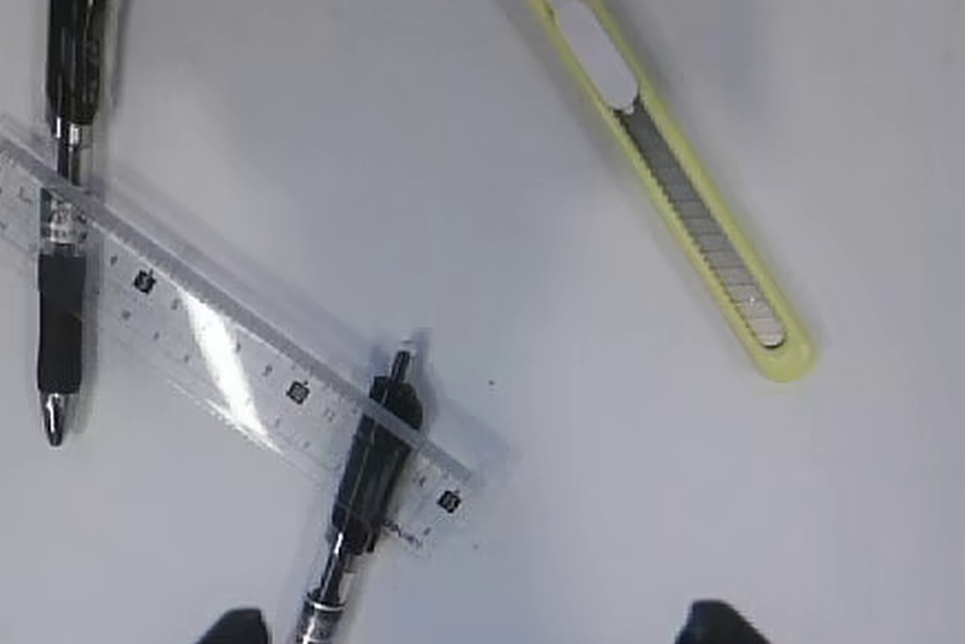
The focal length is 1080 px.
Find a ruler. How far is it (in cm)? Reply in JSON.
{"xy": [164, 302], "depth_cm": 29.0}
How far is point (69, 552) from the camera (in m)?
0.321
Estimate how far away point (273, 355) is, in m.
0.288
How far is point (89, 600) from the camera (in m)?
0.324
